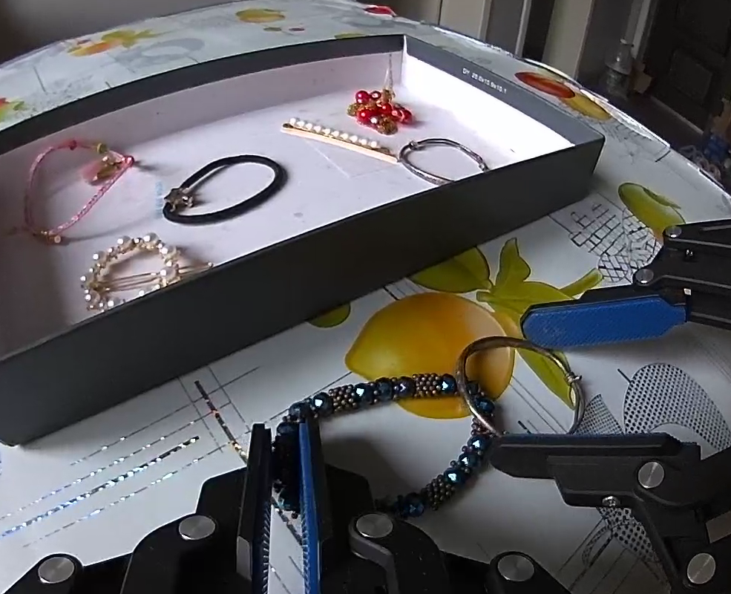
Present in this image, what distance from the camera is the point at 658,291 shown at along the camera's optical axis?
5.20 inches

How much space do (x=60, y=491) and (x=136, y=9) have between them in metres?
1.443

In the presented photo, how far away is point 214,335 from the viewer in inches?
5.23

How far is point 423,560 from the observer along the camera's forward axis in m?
0.068

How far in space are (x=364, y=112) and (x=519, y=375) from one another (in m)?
0.178

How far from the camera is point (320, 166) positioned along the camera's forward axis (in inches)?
8.78

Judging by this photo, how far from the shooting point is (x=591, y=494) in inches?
3.94

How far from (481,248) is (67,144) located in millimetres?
219

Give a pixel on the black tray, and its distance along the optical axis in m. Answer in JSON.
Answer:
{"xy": [286, 318], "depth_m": 0.150}

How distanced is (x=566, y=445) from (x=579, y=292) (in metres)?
0.097

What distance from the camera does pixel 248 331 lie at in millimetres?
142

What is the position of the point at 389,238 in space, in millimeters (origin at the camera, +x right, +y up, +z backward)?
(8, 20, -153)

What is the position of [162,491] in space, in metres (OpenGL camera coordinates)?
(-0.056, -0.055, -0.111)

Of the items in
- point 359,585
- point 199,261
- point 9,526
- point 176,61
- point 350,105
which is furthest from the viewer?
point 176,61

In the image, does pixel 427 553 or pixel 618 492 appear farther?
pixel 618 492

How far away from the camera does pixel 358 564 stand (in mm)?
71

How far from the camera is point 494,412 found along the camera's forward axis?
142 millimetres

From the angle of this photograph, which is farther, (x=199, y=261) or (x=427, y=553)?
(x=199, y=261)
